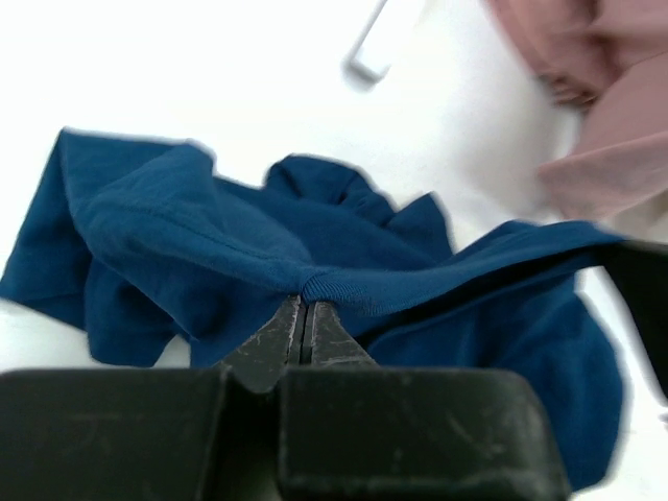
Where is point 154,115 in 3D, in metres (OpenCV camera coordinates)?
(-0.124, -0.101, 0.295)

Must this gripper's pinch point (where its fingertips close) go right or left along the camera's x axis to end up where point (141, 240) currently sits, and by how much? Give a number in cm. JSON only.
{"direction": "left", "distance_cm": 6.8}

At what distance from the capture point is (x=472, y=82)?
0.386 metres

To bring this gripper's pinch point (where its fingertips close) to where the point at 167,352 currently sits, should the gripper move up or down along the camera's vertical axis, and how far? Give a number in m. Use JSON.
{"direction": "down", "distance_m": 0.047}

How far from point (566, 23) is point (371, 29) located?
0.743 ft

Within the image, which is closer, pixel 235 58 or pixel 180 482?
pixel 180 482

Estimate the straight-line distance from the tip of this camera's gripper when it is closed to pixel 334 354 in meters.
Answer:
0.062

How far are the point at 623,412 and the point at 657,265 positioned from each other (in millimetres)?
116

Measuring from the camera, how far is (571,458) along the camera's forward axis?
236 millimetres

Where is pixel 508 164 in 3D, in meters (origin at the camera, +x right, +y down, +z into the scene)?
(0.173, -0.085, 0.385)

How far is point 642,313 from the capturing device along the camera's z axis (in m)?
0.187

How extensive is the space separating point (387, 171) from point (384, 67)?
8.5 centimetres

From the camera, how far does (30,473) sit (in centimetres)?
3.0

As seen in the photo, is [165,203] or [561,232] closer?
[165,203]

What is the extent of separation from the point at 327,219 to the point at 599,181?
0.188 m

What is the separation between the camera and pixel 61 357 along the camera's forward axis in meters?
0.255

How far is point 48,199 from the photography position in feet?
0.781

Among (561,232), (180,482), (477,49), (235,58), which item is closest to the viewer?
(180,482)

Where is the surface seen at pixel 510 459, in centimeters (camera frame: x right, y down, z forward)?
(1.4, 1.5, 3.0)

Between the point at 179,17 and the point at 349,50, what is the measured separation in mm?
139

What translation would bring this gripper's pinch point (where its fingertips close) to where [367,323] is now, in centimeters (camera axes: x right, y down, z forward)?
(2.8, 2.0, 7.2)

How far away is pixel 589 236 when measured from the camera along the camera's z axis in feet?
0.643

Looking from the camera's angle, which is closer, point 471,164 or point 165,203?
point 165,203

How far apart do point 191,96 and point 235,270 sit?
21.8 cm

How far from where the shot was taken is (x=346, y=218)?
11.25 inches

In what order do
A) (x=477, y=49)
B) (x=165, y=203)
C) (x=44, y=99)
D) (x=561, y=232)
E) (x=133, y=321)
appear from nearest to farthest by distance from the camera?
(x=165, y=203)
(x=561, y=232)
(x=133, y=321)
(x=44, y=99)
(x=477, y=49)

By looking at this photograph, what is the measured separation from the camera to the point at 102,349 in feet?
0.767
